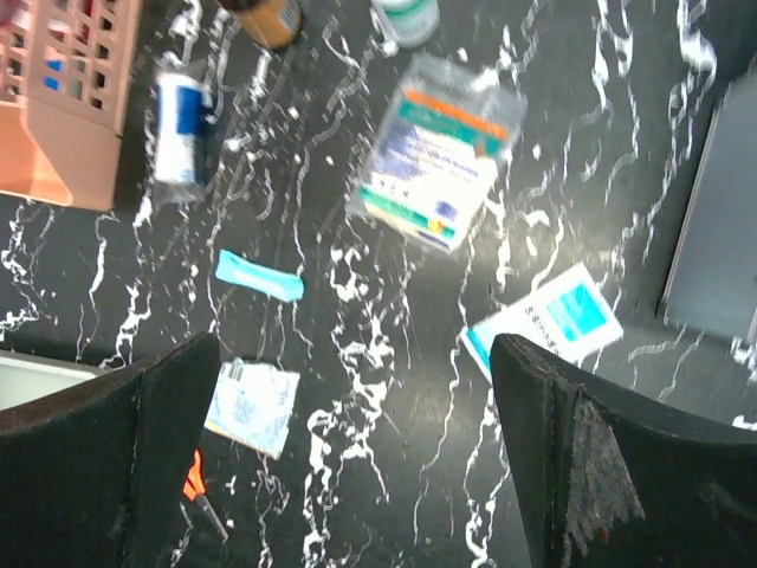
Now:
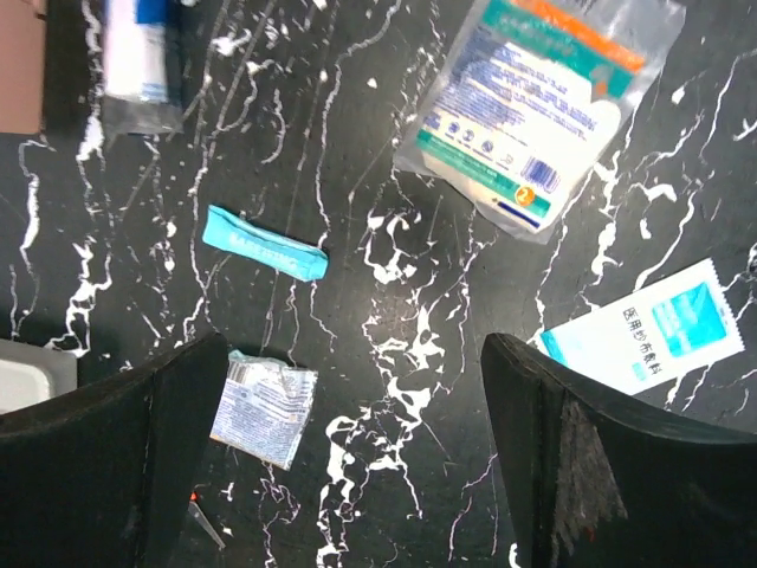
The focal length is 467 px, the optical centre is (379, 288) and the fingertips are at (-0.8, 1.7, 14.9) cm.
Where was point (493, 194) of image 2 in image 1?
[414, 226]
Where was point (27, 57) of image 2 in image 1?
[107, 161]
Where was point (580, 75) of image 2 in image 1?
[464, 142]
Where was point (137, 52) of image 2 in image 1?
[176, 151]
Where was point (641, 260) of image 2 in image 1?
[532, 268]
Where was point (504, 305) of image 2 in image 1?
[435, 311]
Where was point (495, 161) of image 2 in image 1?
[411, 203]
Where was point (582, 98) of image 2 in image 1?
[468, 157]
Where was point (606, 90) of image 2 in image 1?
[484, 151]
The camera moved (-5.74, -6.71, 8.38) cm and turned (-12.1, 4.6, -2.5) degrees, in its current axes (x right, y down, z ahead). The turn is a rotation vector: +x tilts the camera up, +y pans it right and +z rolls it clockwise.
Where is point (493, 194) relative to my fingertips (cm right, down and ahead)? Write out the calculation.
In image 1: (414, 226)
Lens distortion: small
With the camera's turn undone = (414, 226) rotated by (12.1, -4.6, 2.5) degrees = (382, 122)
Parallax in x = 382 - 493 = -111 px
Pixels from centre = 382 - 379 = 3 px
Depth = (focal length · move right - pixels from centre · move ahead) / parallax = (467 · (-5.74) - 3 · 8.38) / (-111) = (-2680.58 - 25.14) / (-111) = -2705.72 / (-111) = 24.4 cm
Right of the camera = (x - centre x) · depth / focal length = (493 - 379) · 24.4 / 467 = 6.0 cm
Down from the camera = (y - centre y) · depth / focal length = (194 - 288) · 24.4 / 467 = -4.9 cm
Offset = (right, down, depth) - fingertips = (6.0, -4.9, 24.4) - (-0.8, 1.7, 14.9) = (6.8, -6.6, 9.5) cm
Between the fingers? no
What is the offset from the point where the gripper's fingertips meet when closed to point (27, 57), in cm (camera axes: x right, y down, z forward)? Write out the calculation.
In image 1: (107, 161)
Lens distortion: small
With the camera's turn undone = (107, 161) rotated by (12.1, -4.6, 2.5) degrees = (35, 21)
Parallax in y = 21 - 57 = -36 px
Pixels from centre = 21 - 288 = -267 px
Depth = (focal length · move down - pixels from centre · move ahead) / parallax = (467 · (-6.71) - (-267) · 8.38) / (-36) = (-3133.57 - (-2237.46)) / (-36) = -896.11 / (-36) = 24.9 cm
Right of the camera ≈ -19.0 cm
Down from the camera ≈ -12.5 cm
Offset = (right, down, depth) - fingertips = (-19.0, -12.5, 24.9) - (-0.8, 1.7, 14.9) = (-18.2, -14.2, 10.0) cm
Between the fingers? no
